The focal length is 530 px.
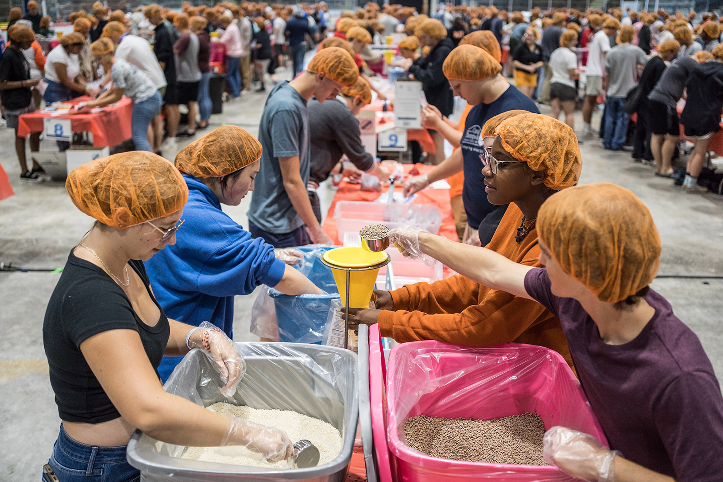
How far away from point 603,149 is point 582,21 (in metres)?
9.32

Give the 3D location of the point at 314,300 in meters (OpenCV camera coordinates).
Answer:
(-0.18, 0.23, 2.02)

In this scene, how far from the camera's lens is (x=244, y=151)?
74.6 inches

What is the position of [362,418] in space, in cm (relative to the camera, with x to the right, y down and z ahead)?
(0, 40, 120)

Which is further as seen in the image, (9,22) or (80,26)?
(9,22)

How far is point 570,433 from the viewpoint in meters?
1.13

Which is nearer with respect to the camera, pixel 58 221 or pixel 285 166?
pixel 285 166

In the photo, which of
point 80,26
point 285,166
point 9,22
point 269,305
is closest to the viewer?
point 269,305

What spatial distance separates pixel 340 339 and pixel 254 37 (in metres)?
11.6

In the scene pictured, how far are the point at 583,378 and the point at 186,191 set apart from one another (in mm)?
1067

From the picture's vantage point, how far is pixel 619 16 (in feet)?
40.3

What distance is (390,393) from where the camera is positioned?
1.32 meters

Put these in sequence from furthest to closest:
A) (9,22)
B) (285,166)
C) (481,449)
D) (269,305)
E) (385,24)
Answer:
(385,24)
(9,22)
(285,166)
(269,305)
(481,449)

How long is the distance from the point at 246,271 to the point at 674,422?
130cm

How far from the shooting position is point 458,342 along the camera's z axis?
5.09 feet

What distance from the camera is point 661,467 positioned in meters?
1.08

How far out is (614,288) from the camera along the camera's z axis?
3.36 feet

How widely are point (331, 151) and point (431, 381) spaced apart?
87.6 inches

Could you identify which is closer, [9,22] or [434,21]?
[434,21]

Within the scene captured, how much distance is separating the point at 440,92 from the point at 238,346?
198 inches

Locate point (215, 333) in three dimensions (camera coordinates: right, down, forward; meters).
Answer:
(-0.43, 0.27, 1.56)

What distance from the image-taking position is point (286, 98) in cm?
265

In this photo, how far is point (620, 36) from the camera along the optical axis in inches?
306
